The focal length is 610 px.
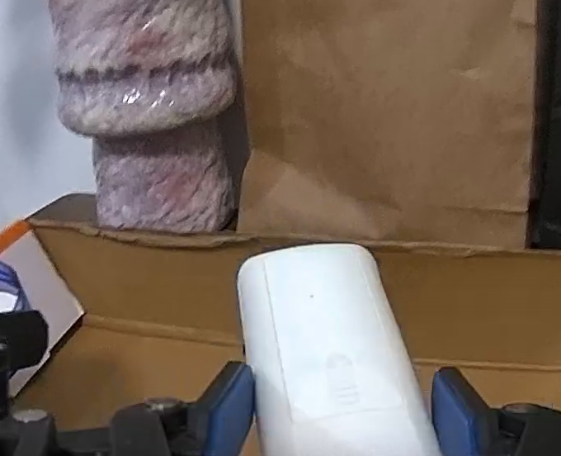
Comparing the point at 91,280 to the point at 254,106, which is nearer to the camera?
the point at 91,280

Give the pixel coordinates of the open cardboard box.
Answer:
(496, 309)

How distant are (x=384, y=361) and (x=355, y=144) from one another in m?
0.26

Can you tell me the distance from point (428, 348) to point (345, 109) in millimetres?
161

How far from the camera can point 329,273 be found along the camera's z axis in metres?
0.17

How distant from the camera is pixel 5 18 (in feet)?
1.88

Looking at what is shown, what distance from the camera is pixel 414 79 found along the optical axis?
1.149 feet

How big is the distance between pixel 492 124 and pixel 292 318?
0.23 metres

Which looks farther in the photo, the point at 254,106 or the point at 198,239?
the point at 254,106

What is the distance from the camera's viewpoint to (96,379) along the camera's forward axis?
0.32 meters

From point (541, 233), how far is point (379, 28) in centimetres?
15.4

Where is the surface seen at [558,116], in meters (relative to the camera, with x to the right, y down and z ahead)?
(0.140, -0.058, 0.285)

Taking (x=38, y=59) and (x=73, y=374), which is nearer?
(x=73, y=374)

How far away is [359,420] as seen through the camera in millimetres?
127

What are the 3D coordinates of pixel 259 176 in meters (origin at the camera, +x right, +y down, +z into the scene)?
(-0.015, -0.037, 0.444)

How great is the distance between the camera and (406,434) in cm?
12.2

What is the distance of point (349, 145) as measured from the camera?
1.273 ft

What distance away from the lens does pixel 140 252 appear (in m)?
0.33

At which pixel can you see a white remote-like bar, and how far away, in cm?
(333, 381), 13.6 cm
